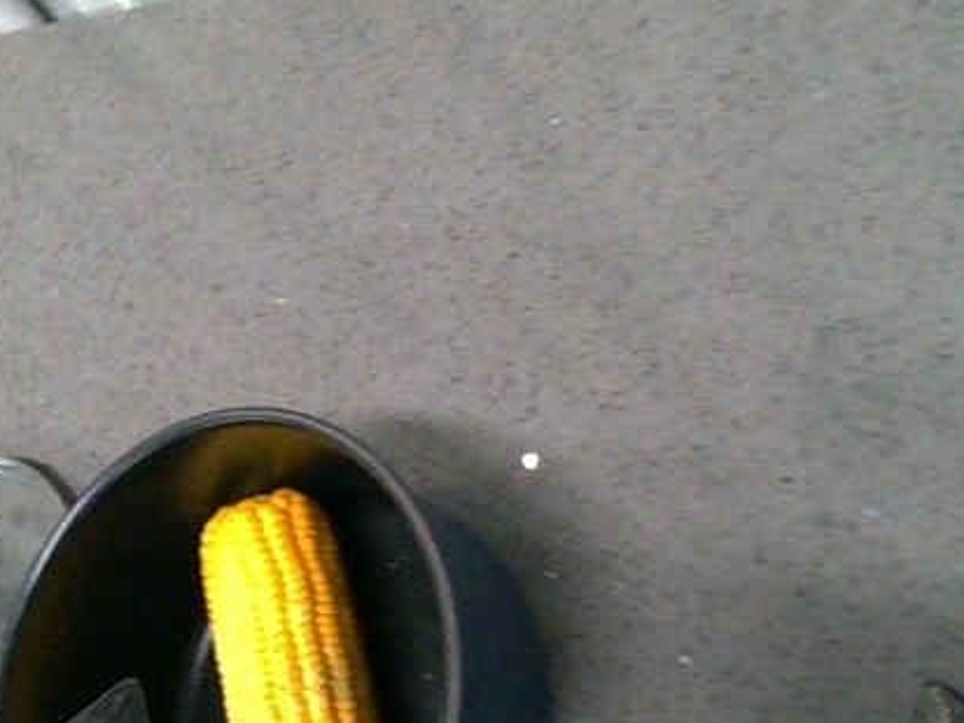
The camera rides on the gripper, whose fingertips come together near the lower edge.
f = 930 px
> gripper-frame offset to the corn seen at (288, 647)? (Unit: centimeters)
5.6 cm left, 12.6 cm down, 16.4 cm forward.
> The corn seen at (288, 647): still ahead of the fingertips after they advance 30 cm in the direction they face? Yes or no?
No.
